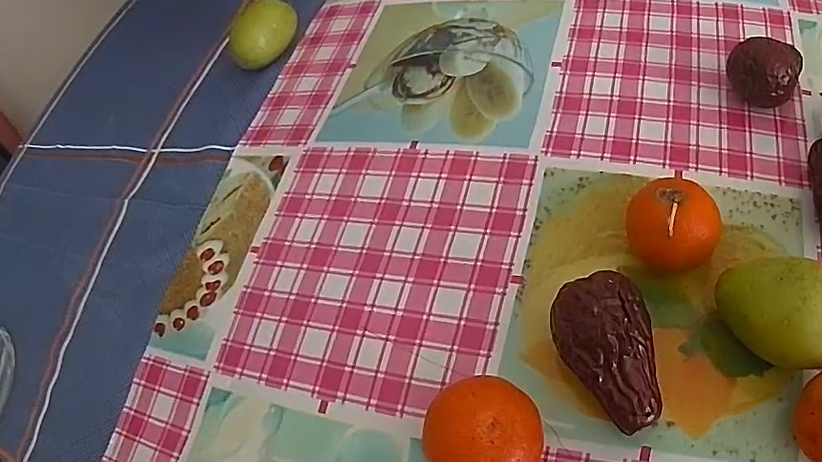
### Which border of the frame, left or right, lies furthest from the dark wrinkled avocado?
left

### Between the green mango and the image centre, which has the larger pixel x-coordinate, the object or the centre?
the object

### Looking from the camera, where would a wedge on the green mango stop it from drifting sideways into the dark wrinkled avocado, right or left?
left

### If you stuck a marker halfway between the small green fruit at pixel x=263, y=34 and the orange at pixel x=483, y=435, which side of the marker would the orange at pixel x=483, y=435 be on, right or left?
right

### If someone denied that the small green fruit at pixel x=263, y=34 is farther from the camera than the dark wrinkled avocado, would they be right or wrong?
wrong

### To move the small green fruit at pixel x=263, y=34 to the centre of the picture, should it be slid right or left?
right

